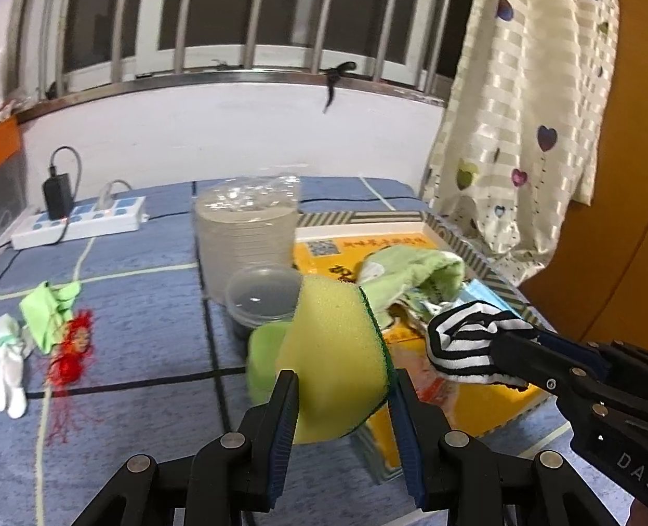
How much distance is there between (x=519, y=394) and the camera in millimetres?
242

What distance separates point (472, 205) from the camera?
2.391 feet

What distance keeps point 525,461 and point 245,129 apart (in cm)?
68.3

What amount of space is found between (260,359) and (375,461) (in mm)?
102

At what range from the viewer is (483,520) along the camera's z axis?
4.2 centimetres

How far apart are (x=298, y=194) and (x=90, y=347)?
24.5 cm

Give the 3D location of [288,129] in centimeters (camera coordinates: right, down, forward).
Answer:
(-7.7, -28.7, 64.3)

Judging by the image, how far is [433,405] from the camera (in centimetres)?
8.7

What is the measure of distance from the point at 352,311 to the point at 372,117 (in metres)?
0.674

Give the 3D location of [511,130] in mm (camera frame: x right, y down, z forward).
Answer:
(456, -343, 649)

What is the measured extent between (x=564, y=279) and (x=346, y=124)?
0.826 meters

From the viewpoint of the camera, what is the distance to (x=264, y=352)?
197mm

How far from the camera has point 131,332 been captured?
0.861 feet

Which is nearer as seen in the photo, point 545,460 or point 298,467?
point 545,460

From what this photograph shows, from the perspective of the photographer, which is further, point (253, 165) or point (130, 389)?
point (253, 165)

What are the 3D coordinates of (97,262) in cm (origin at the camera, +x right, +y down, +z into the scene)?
(-29.2, -0.9, 33.9)

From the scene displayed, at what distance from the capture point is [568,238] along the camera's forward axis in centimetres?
80.6

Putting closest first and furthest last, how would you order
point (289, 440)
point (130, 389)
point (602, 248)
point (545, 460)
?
point (545, 460)
point (289, 440)
point (130, 389)
point (602, 248)

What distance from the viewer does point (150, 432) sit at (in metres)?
0.186

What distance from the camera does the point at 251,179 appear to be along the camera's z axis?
10.91 inches

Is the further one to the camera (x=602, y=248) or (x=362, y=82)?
(x=602, y=248)

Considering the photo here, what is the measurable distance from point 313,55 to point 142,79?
1.162ft

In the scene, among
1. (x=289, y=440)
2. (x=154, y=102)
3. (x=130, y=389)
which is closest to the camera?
(x=289, y=440)
